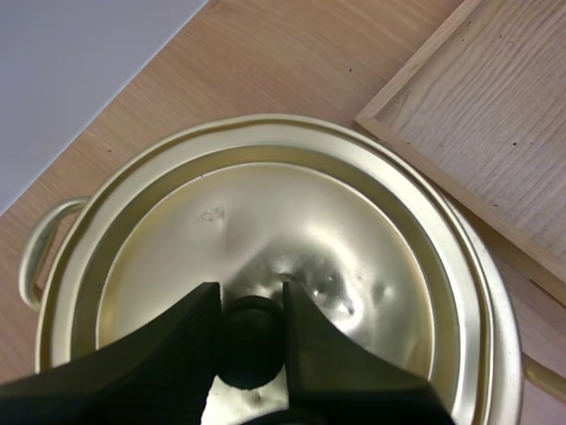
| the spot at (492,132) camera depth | 19.8 cm. |
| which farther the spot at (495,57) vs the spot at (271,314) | The spot at (495,57). |
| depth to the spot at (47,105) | 24.7 cm. |
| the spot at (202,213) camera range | 14.3 cm. |
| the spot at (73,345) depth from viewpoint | 13.2 cm. |
